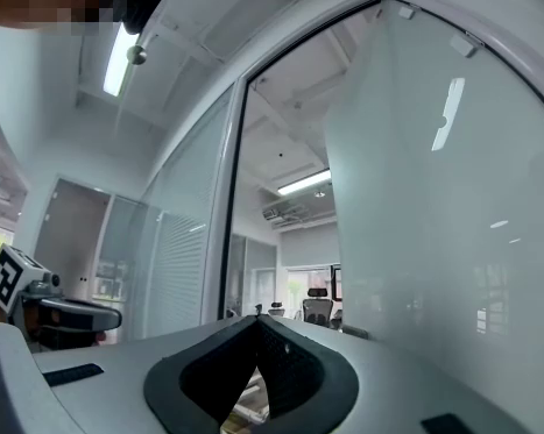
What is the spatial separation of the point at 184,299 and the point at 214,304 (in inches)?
7.92

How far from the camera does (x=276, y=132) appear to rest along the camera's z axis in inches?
111.54

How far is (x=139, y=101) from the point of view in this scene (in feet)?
6.762

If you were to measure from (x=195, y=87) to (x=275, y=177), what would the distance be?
2421 millimetres

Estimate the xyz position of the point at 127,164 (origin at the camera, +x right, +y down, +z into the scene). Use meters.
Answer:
(-2.318, -0.908, 2.266)

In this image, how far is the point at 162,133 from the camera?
8.928 ft

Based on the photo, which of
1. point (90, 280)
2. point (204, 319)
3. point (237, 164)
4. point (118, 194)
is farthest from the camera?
point (118, 194)

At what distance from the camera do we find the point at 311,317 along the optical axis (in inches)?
120.14

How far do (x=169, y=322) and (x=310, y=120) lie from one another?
287.0 centimetres

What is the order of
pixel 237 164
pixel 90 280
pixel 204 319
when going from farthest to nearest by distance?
1. pixel 90 280
2. pixel 237 164
3. pixel 204 319

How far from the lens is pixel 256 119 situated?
8.541ft

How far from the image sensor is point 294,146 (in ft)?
10.208

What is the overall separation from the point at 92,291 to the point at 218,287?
2444 millimetres

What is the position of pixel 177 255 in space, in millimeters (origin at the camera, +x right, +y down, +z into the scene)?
(-417, 169, 698)

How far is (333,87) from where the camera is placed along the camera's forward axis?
1.974m

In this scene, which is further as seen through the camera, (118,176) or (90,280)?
(118,176)

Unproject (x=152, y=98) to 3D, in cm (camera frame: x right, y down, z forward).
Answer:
(-178.9, -189.7, 208.5)

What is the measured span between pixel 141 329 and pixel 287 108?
2.955 meters

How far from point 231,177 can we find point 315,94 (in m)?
2.231

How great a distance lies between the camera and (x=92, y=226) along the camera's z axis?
1.692m

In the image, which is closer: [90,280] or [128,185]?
[90,280]

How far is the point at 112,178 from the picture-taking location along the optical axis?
2.044 metres
